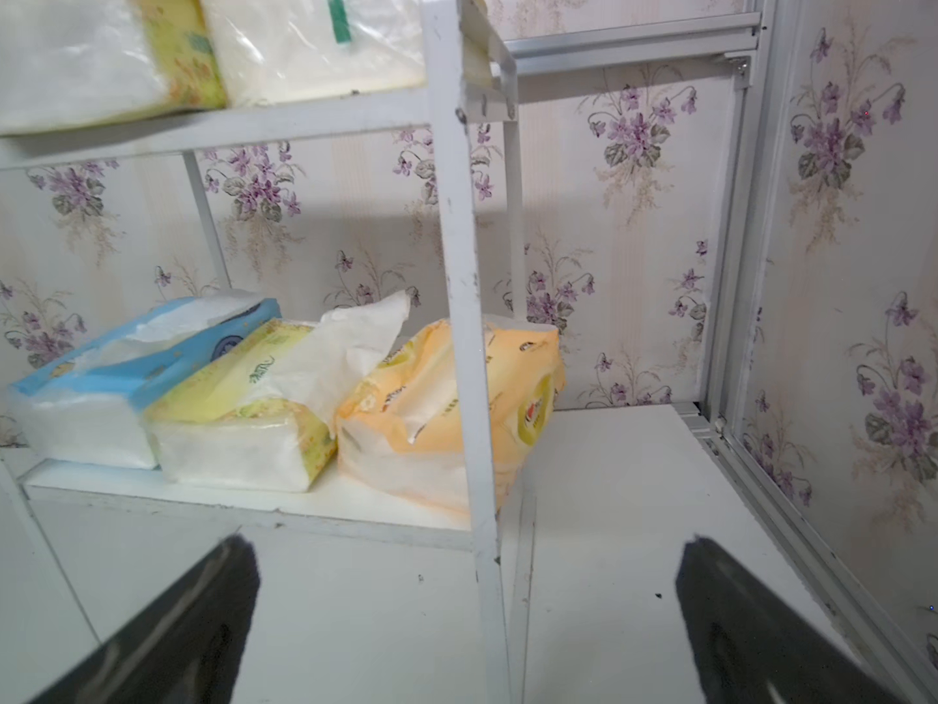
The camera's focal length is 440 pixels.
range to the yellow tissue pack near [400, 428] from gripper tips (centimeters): 12.5
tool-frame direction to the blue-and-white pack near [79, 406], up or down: down
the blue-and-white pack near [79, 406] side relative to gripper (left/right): left
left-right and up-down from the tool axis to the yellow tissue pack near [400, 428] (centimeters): left 3.1 / down 5.8
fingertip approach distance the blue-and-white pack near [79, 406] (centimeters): 12.9
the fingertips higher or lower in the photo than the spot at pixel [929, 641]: higher
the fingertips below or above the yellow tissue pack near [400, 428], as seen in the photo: below
